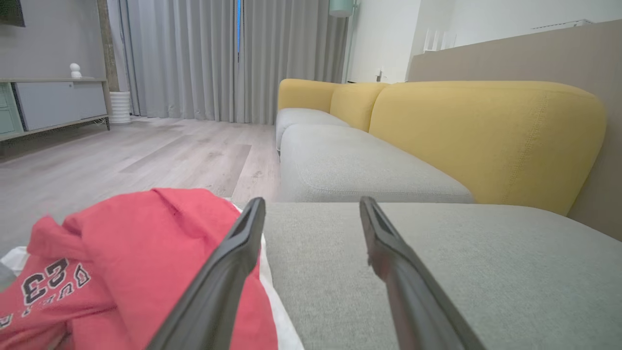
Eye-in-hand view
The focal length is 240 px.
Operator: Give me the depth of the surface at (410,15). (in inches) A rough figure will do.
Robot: I'd say 68 inches.
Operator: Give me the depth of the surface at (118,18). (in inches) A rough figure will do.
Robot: I'd say 109 inches.
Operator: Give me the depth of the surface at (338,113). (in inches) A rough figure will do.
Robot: I'd say 92 inches.
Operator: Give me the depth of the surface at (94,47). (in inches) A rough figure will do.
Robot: I'd say 95 inches.
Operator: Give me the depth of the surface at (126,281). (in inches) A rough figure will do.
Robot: I'd say 6 inches.
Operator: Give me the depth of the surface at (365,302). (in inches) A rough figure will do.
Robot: I'd say 9 inches.
